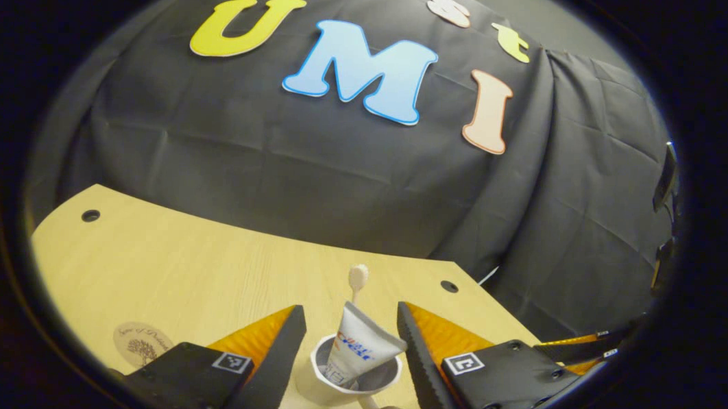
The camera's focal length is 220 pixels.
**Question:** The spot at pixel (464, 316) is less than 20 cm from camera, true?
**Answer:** No

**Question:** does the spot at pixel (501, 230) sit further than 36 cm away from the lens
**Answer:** Yes

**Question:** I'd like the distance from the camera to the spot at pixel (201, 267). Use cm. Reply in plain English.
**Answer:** The camera is separated from the spot at pixel (201, 267) by 31.4 cm.

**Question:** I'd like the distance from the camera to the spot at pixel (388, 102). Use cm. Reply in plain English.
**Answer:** The spot at pixel (388, 102) has a depth from the camera of 59.6 cm.

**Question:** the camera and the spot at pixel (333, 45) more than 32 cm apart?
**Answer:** Yes

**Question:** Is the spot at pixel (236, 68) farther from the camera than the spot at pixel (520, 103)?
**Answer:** No

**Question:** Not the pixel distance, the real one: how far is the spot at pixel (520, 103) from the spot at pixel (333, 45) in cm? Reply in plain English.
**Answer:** distance from the spot at pixel (520, 103) to the spot at pixel (333, 45) is roughly 75.6 cm

